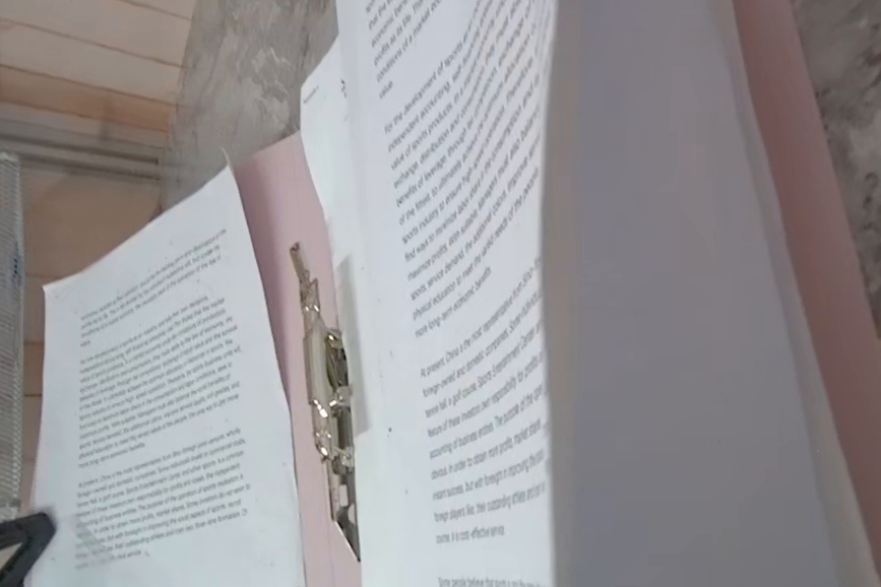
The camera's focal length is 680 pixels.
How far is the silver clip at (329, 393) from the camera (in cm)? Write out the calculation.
Physical size ≈ 10.6 cm
Edge pixels: (316, 281), (347, 541)
Size in the image = √((347 - 316)² + (541 - 281)²) = 262 px
Distance from the camera = focal length × physical size / size in the image = 680 × 10.6 / 262 = 27.5 cm
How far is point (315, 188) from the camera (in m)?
0.31
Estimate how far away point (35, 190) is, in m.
0.78
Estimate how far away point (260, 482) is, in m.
0.33
